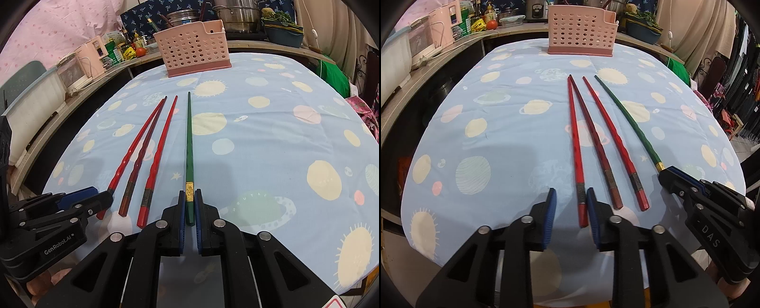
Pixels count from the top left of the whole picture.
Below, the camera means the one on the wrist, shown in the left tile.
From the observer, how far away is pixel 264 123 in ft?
0.54

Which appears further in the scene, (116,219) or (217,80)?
(217,80)

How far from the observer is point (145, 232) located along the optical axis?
0.219ft

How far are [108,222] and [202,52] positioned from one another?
40.8cm

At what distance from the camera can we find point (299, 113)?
161 millimetres

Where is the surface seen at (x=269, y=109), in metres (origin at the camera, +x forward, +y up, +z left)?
(0.182, 0.072, -0.114)

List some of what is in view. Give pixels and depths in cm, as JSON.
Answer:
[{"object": "green chopstick", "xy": [188, 142], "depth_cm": 17.2}]

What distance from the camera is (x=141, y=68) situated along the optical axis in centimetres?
73.9

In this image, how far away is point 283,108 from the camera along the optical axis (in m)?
0.17

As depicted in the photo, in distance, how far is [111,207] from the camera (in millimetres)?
141

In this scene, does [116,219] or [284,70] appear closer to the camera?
[116,219]

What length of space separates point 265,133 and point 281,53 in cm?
63.8

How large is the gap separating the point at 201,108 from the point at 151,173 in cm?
12.9

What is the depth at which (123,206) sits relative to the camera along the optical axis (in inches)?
5.36

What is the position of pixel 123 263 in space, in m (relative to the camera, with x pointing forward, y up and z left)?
(0.052, -0.051, 0.033)

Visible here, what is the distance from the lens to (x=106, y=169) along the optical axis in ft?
0.61

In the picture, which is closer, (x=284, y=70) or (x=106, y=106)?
(x=284, y=70)
